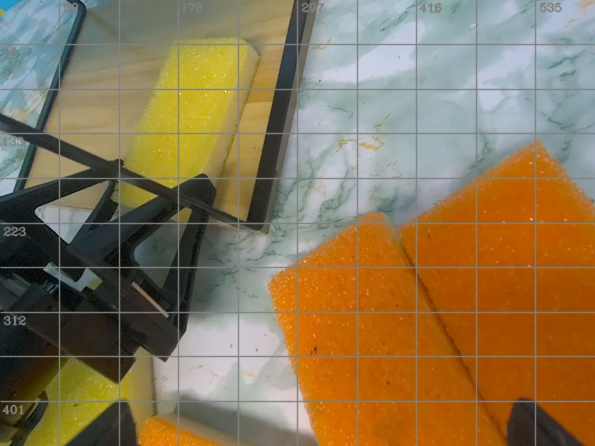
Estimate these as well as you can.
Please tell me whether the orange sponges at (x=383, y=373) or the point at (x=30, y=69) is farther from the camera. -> The point at (x=30, y=69), it's more distant.
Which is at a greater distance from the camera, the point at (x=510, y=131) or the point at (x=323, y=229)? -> the point at (x=323, y=229)
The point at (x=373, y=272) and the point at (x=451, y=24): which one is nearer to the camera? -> The closer one is the point at (x=373, y=272).
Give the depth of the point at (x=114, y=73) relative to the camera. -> The camera is 0.345 metres from the point at (x=114, y=73).
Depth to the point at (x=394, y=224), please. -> The camera is 0.192 metres from the point at (x=394, y=224).
